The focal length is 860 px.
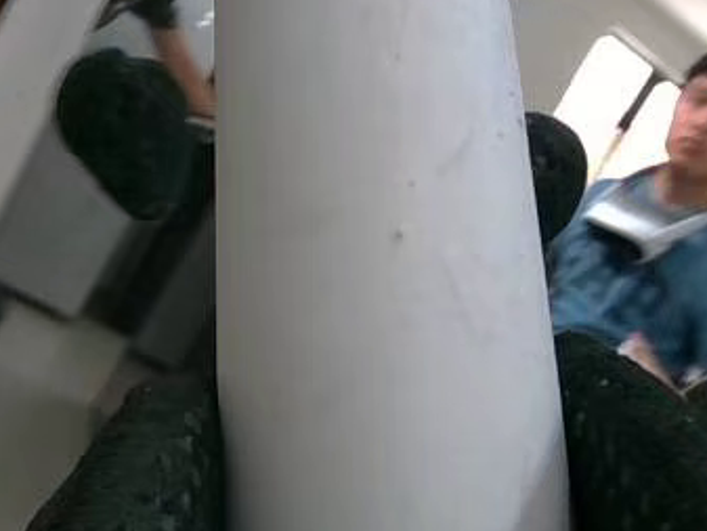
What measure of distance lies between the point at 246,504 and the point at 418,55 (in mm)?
48

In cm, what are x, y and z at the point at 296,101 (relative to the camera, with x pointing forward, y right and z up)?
(8.8, -0.6, 1.7)

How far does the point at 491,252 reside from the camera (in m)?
0.085

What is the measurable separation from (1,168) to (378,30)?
14.43 inches

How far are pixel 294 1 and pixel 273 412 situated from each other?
43 mm

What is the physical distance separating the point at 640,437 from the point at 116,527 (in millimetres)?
44

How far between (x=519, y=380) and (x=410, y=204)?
0.065 feet

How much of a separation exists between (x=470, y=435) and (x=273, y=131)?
37 millimetres

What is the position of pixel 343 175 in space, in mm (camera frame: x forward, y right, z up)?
(85, -1, 9)

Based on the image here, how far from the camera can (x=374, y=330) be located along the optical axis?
0.080 m

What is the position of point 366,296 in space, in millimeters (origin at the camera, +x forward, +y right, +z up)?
(81, 1, -3)

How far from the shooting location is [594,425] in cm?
7.9

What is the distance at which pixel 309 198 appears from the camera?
85 millimetres

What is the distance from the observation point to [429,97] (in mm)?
87

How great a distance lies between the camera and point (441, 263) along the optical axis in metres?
0.083

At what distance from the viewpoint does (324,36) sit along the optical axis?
0.089 m

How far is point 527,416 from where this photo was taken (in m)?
0.079

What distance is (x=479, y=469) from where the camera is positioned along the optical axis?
0.075 metres
